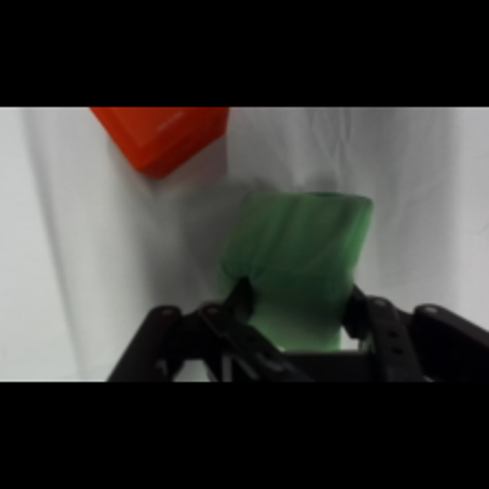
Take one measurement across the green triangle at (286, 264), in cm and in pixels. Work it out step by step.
Real size ~ 6.7 cm
Opposite edges: (223, 249), (353, 281)
Size in the image = sqrt((353 - 223)**2 + (281 - 249)**2) = 134 px
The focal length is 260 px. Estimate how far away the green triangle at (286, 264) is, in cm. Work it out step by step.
Distance from the camera = focal length * real size / size in the image = 260 * 6.7 / 134 = 13.0 cm
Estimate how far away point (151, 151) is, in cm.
12.1
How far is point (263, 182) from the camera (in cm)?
17.6
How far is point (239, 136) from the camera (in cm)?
17.0
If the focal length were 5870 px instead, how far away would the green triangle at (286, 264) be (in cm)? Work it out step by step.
Distance from the camera = focal length * real size / size in the image = 5870 * 6.7 / 134 = 293.5 cm
